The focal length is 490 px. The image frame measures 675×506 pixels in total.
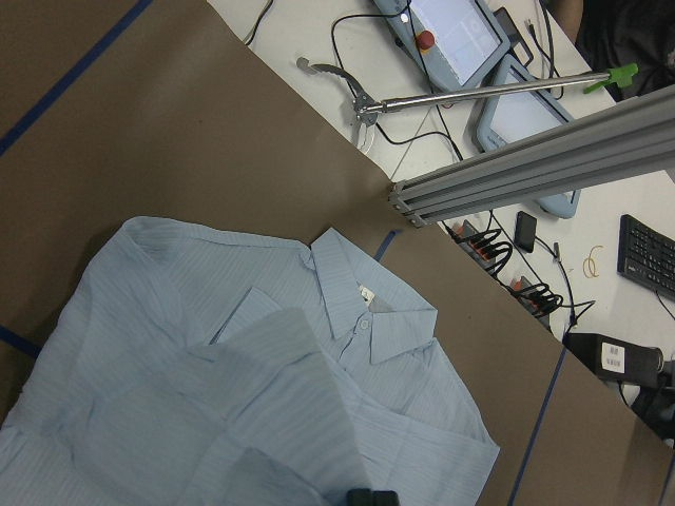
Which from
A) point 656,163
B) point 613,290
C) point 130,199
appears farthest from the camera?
point 613,290

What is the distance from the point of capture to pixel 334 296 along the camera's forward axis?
24.03 inches

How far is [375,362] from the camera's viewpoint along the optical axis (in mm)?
633

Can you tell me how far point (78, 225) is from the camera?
473 millimetres

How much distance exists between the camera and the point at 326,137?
2.070 feet

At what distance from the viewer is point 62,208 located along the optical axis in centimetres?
46.8

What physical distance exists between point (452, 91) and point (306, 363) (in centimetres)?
74.5

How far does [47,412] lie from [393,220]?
45.2 cm

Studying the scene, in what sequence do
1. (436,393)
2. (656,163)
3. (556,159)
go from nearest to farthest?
(656,163)
(556,159)
(436,393)

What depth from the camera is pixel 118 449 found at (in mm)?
430

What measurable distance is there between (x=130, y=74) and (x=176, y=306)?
248mm

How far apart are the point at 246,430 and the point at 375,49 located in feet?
2.414

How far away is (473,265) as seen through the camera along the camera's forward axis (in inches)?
29.33

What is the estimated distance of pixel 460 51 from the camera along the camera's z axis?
89.0cm

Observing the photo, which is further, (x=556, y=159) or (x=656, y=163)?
(x=556, y=159)

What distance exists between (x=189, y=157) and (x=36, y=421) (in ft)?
0.963

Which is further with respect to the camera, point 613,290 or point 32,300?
point 613,290

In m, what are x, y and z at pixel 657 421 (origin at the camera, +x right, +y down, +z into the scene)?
(0.683, 0.354, 1.044)

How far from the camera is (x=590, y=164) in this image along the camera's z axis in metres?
0.453

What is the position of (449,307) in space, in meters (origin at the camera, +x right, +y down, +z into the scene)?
(0.162, 0.075, 0.712)

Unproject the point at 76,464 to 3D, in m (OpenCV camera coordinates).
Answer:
(-0.238, 0.190, 0.444)

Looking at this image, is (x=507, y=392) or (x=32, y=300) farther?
(x=507, y=392)

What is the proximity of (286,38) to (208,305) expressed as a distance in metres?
0.439
